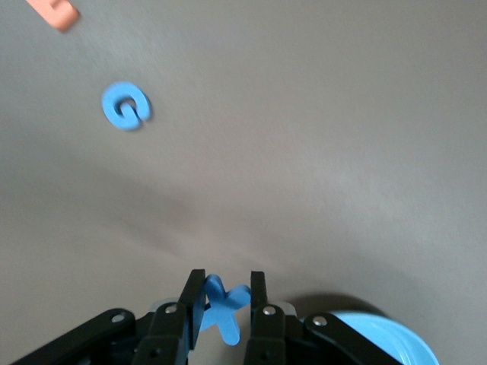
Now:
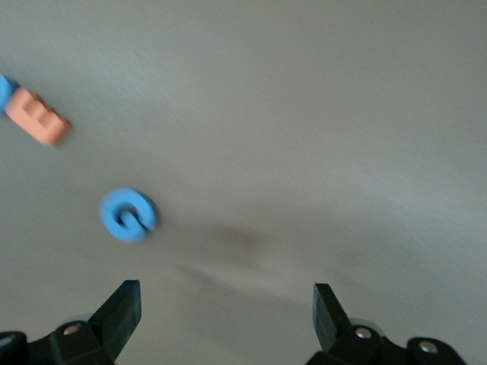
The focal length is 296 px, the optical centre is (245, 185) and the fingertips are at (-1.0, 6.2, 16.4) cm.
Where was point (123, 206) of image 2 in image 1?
[124, 98]
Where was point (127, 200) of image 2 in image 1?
[129, 94]
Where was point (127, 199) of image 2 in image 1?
[129, 93]
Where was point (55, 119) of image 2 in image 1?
[68, 6]
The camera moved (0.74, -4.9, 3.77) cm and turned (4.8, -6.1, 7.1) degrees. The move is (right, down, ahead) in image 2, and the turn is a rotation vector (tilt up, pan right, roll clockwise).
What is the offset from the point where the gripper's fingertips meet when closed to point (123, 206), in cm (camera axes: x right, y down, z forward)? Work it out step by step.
Same point in image 1: (124, 98)
Lens distortion: small
Without the rotation = (124, 98) rotated by (-4.8, 6.1, -7.1) degrees = (153, 140)
Shift in y = 140 - 206 = -66 px
Pixels from centre = 140 - 185 = -45 px
Depth = (focal length * move down - pixels from centre * move ahead) / shift = (296 * (-4.9) - (-45) * 3.77) / (-66) = (-1450.4 - (-169.65)) / (-66) = -1280.75 / (-66) = 19.4 cm
Right of the camera = (x - centre x) * depth / focal length = (123 - 245) * 19.4 / 296 = -8.0 cm
Down from the camera = (y - centre y) * depth / focal length = (206 - 185) * 19.4 / 296 = 1.4 cm
From the fingertips = (right, down, depth) - fingertips = (-8.0, 1.4, 19.4) - (-1.0, 6.2, 16.4) = (-7.0, -4.8, 3.0) cm
If I closed now, would that point be between the fingertips? no
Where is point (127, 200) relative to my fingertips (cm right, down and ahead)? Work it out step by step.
Same point in image 1: (129, 94)
Lens distortion: small
Without the rotation = (129, 94) rotated by (-4.8, 6.1, -7.1) degrees = (158, 135)
Shift in y = 135 - 200 = -65 px
Pixels from centre = 135 - 185 = -50 px
Depth = (focal length * move down - pixels from centre * move ahead) / shift = (296 * (-4.9) - (-50) * 3.77) / (-65) = (-1450.4 - (-188.5)) / (-65) = -1261.9 / (-65) = 19.4 cm
Right of the camera = (x - centre x) * depth / focal length = (127 - 245) * 19.4 / 296 = -7.7 cm
Down from the camera = (y - centre y) * depth / focal length = (200 - 185) * 19.4 / 296 = 1.0 cm
From the fingertips = (right, down, depth) - fingertips = (-7.7, 1.0, 19.4) - (-1.0, 6.2, 16.4) = (-6.7, -5.2, 3.0) cm
If I closed now, would that point be between the fingertips? no
